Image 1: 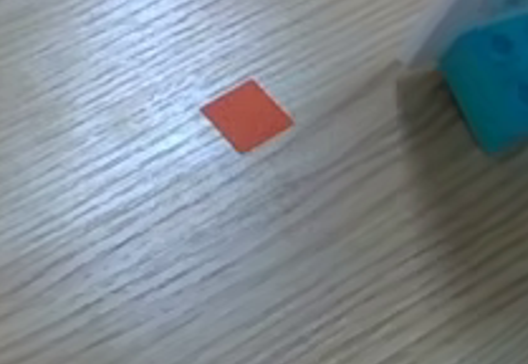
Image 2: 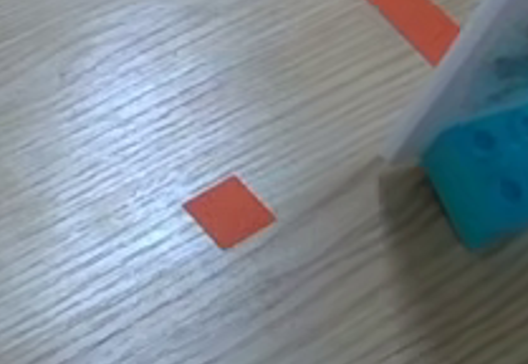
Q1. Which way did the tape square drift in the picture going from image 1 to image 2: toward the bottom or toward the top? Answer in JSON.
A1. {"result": "toward the bottom"}

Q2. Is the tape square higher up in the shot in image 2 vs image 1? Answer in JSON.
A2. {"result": "no"}

